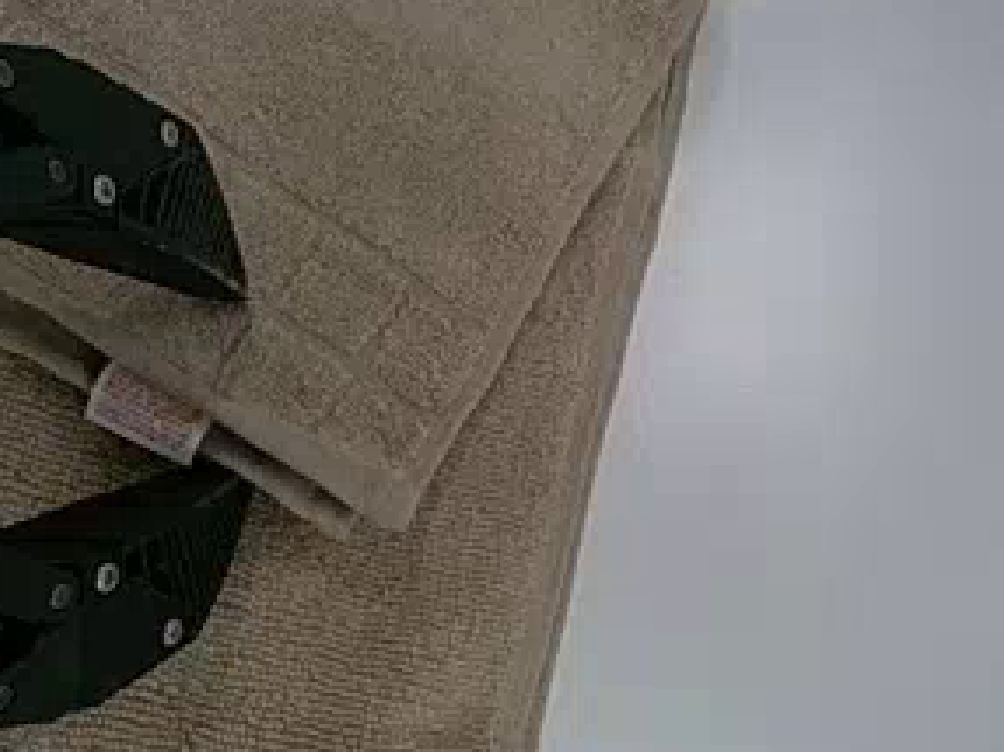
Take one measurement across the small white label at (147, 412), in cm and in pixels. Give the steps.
True span ≈ 1.4 cm
Opposite edges: (133, 442), (160, 388)
Apparent span = √((160 − 133)² + (442 − 388)²) = 60 px
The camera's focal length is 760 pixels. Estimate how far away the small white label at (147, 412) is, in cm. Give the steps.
Distance = focal length × true span / apparent span = 760 × 1.4 / 60 = 17.7 cm
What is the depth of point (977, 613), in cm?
29.4
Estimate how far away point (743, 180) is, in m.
0.299
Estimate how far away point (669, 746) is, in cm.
22.8
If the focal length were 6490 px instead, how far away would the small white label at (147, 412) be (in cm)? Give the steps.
Distance = focal length × true span / apparent span = 6490 × 1.4 / 60 = 151.4 cm
